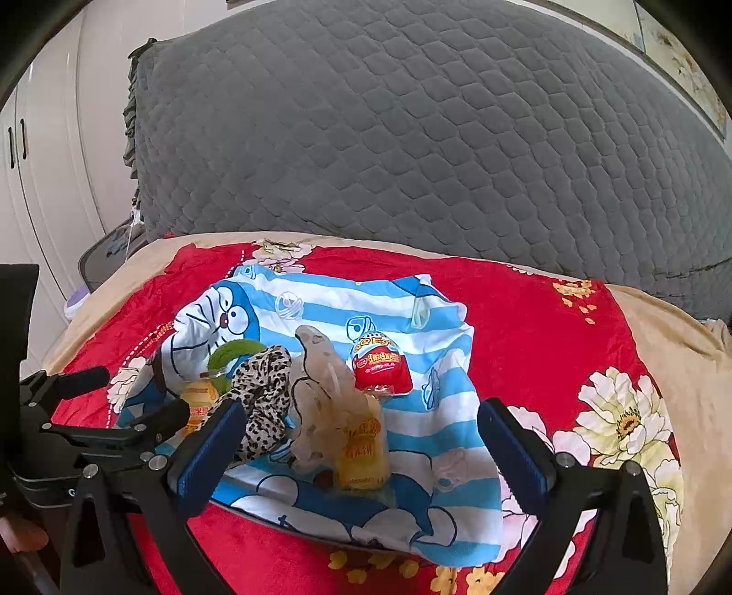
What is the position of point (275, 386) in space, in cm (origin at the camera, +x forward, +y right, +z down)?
(22.6, -7.5, 5.7)

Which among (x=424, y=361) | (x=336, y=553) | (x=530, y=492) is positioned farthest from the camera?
(x=424, y=361)

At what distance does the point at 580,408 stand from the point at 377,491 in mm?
218

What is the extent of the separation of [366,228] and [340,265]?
0.417 ft

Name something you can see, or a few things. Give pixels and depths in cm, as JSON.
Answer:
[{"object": "red packet", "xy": [379, 366], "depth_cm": 23.5}, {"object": "bag", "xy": [320, 389], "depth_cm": 18.2}]

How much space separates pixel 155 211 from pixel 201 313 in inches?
20.64

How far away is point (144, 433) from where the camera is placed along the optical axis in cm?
9.9

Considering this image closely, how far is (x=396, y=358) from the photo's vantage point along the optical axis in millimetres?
242

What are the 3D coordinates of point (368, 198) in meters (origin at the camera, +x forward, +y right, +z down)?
(0.477, 0.008, -0.219)

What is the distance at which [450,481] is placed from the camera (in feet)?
0.53

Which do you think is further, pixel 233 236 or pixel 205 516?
pixel 233 236

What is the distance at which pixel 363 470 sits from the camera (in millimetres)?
181

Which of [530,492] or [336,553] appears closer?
[530,492]

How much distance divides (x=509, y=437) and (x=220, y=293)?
13.25 inches

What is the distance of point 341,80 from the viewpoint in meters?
0.36

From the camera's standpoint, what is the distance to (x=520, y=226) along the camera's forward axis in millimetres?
443

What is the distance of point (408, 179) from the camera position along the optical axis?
44.4cm

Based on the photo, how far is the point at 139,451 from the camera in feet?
0.29
